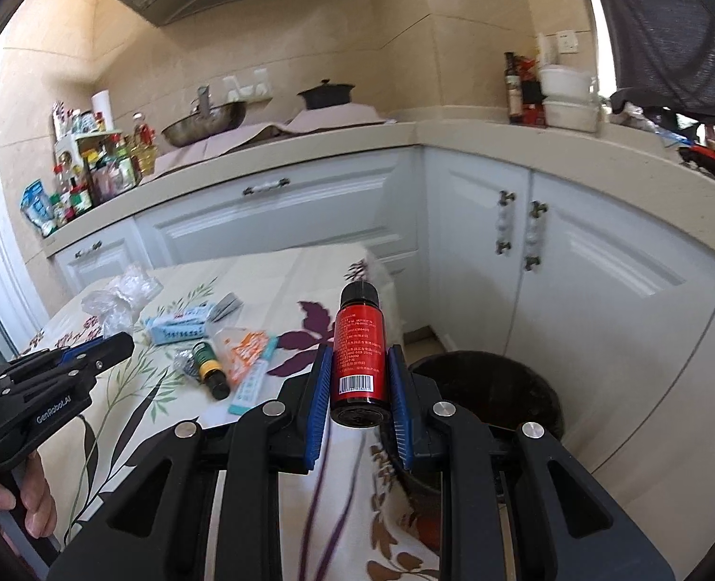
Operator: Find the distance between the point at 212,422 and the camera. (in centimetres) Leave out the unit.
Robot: 20.8
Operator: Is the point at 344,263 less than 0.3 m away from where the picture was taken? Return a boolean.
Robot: False
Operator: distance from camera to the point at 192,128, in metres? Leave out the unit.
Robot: 0.685
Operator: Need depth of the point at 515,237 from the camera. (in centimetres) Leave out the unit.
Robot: 45.6
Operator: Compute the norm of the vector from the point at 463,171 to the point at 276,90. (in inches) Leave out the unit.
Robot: 35.3
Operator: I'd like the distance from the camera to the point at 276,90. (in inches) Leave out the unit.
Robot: 38.1
